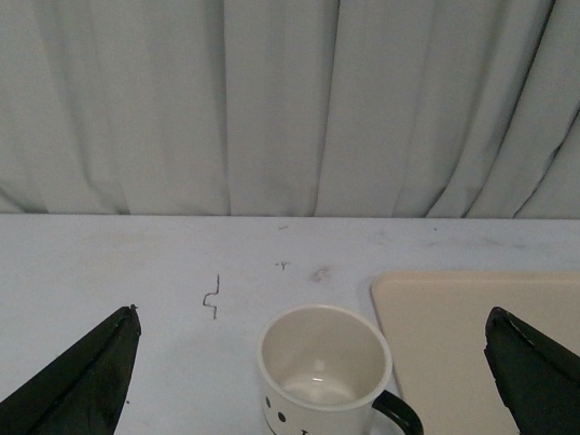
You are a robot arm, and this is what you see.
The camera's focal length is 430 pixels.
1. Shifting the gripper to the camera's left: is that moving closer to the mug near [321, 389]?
no
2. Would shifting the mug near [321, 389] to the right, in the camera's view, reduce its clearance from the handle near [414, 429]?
yes
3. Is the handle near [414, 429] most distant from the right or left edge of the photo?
left
